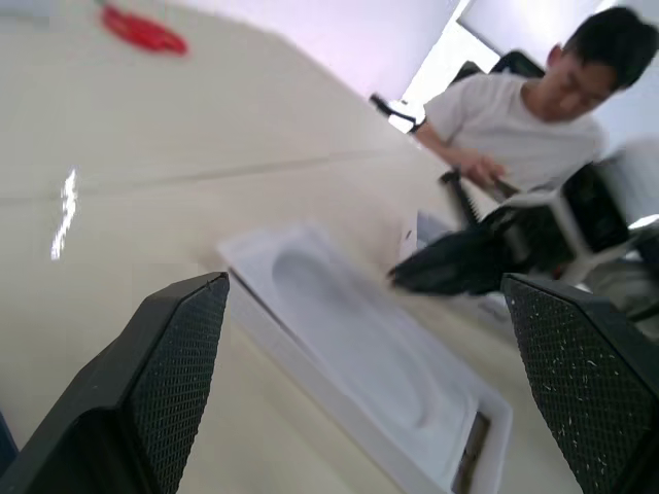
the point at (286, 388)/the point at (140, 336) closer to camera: The point at (140, 336)
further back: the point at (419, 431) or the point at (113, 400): The point at (419, 431)
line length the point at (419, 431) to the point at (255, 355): 0.100 meters
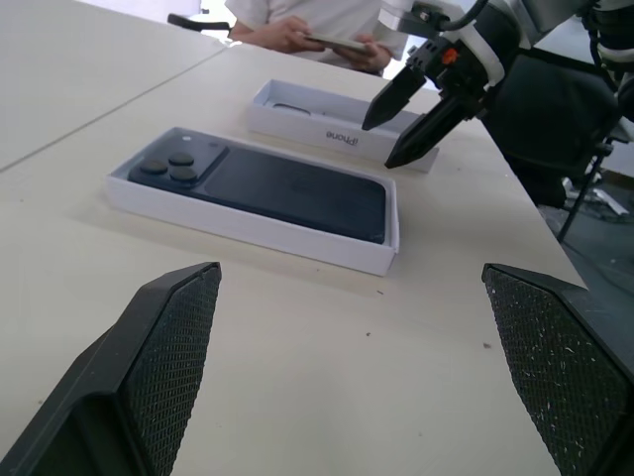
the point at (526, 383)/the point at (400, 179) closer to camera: The point at (526, 383)
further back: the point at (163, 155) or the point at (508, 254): The point at (508, 254)
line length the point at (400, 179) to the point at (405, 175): 0.015 meters
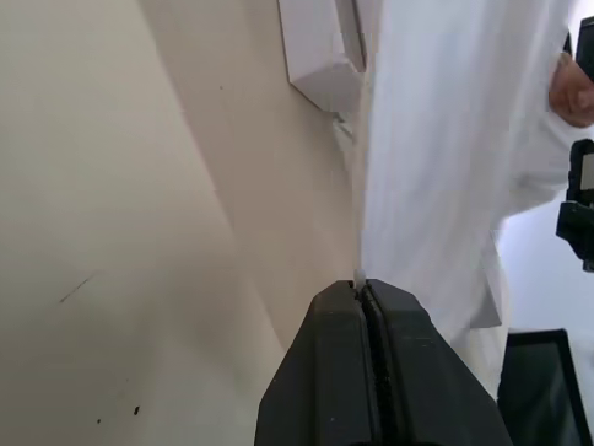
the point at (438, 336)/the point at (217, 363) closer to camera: The point at (438, 336)
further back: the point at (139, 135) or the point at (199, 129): The point at (199, 129)
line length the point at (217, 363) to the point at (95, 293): 0.042 meters
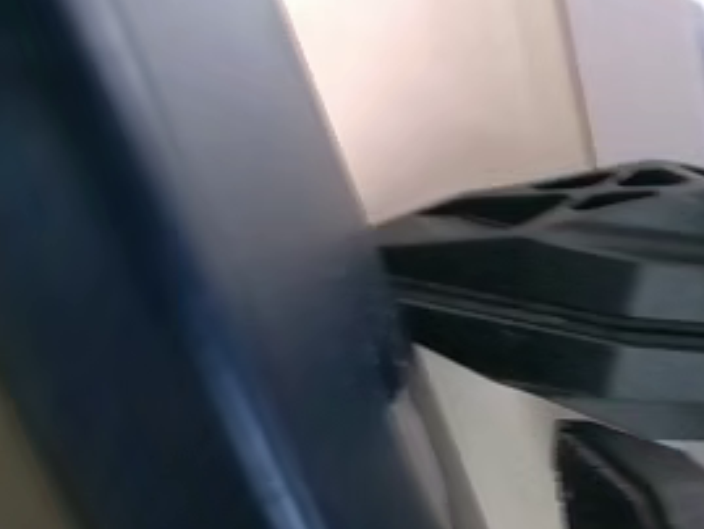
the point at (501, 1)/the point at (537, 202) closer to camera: The point at (537, 202)
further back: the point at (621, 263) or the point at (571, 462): The point at (621, 263)
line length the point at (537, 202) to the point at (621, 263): 0.017 meters
